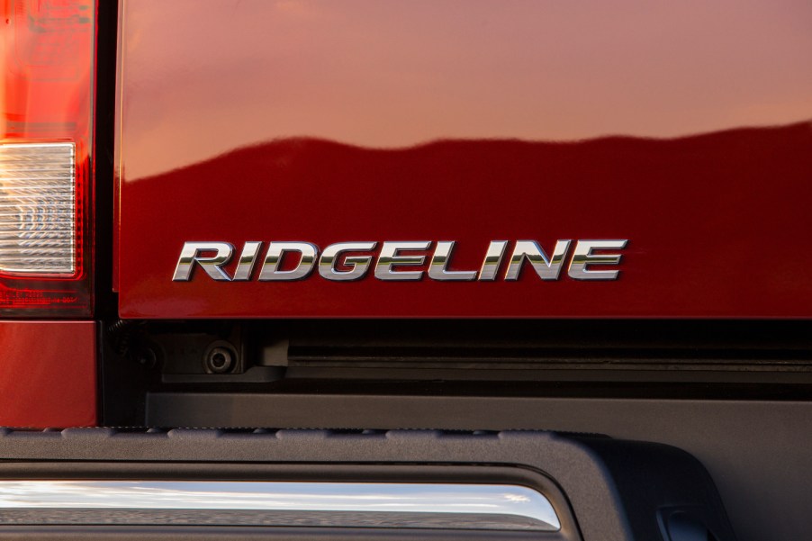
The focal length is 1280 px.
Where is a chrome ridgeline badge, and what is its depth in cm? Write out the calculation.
Pixel: (395, 261)
Opposite edges: (179, 261), (618, 261)
Apparent span = 618 - 179 = 439 px
Real span ≈ 27.7 cm
Distance from the camera = focal length * real span / apparent span = 1280 * 27.7 / 439 = 80.8 cm
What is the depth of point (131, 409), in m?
0.879
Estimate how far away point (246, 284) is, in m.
0.814
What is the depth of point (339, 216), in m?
0.803
